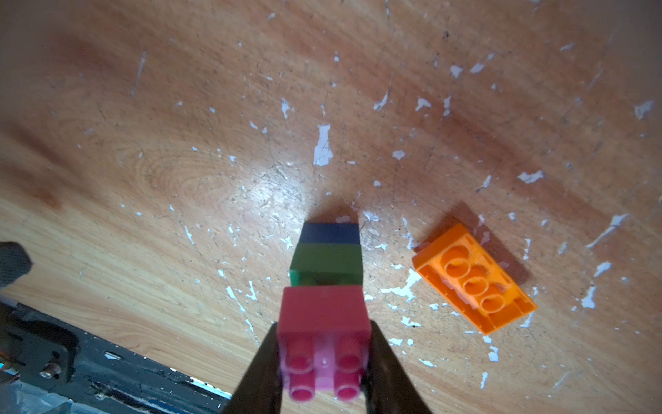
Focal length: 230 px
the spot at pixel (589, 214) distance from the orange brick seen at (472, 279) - 6 cm.
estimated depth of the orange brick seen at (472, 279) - 12 cm.
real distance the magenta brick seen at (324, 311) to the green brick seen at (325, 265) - 2 cm.
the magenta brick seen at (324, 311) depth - 8 cm.
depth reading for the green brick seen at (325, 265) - 10 cm.
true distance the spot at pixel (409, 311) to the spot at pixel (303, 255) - 9 cm.
